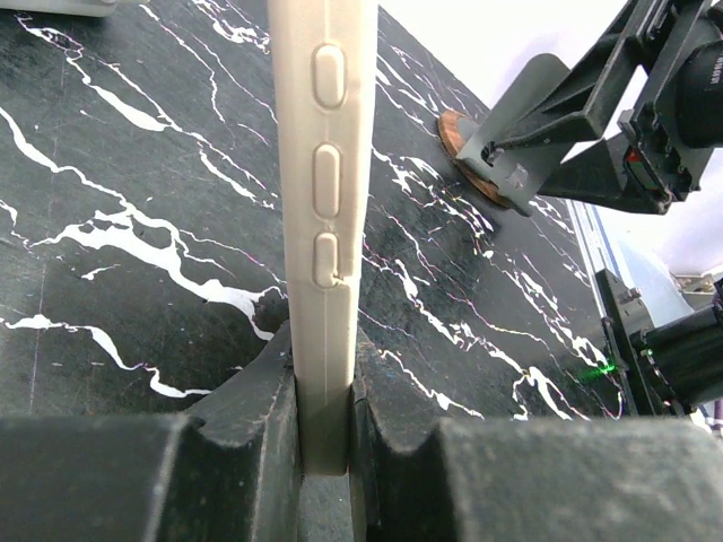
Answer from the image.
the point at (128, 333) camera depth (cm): 13
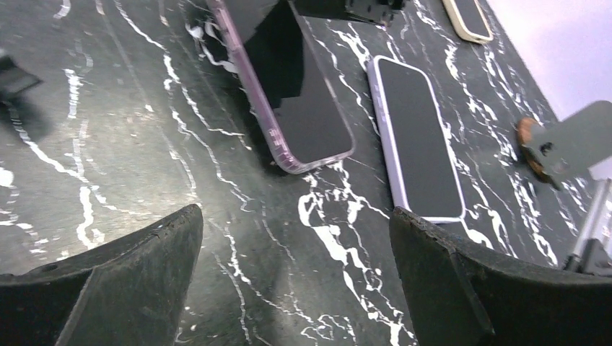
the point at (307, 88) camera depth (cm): 21
